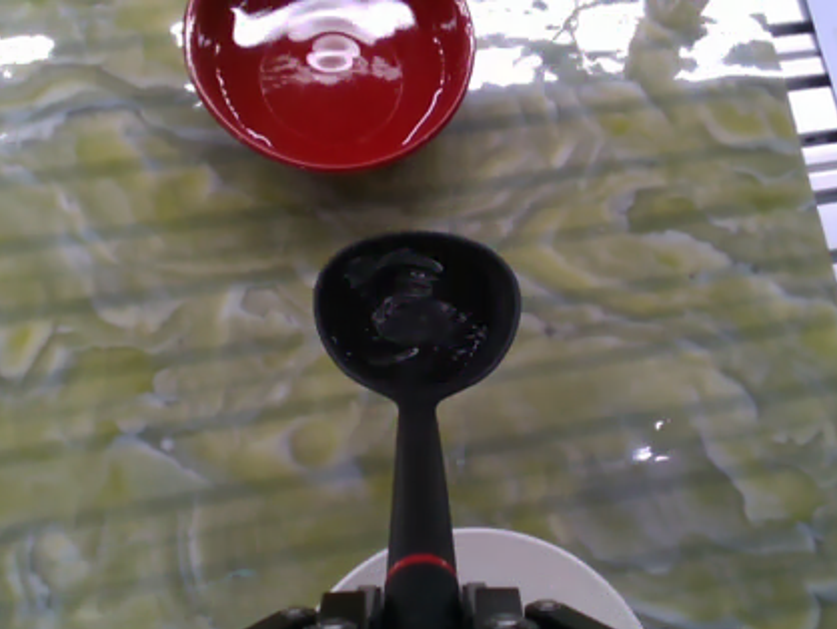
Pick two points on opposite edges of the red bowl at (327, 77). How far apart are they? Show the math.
Actual size: about 15.0 cm
Edge pixels: (195, 86), (467, 86)
Size in the image = 467 - 195 = 272 px
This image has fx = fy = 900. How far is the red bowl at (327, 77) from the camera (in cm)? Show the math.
Distance = focal length * actual size / size in the image = 900 * 15.0 / 272 = 49.6 cm
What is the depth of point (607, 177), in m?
0.568
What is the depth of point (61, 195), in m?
0.524
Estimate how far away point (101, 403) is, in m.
0.502
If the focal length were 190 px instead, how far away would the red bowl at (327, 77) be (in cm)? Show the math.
Distance = focal length * actual size / size in the image = 190 * 15.0 / 272 = 10.5 cm
